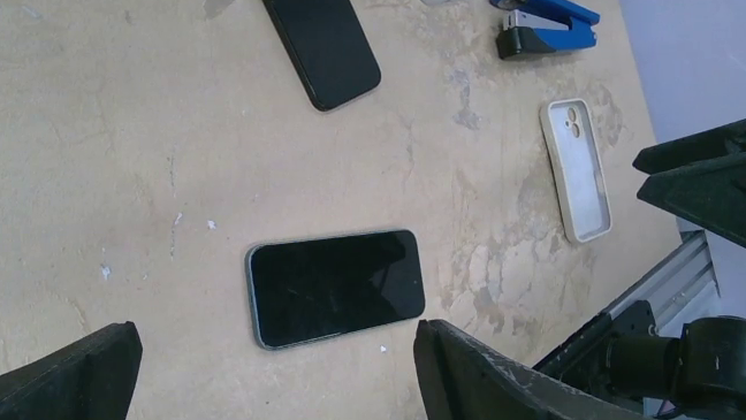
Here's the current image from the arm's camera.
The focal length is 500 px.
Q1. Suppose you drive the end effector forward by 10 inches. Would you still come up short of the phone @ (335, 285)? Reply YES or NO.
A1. NO

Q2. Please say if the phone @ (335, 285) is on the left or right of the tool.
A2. right

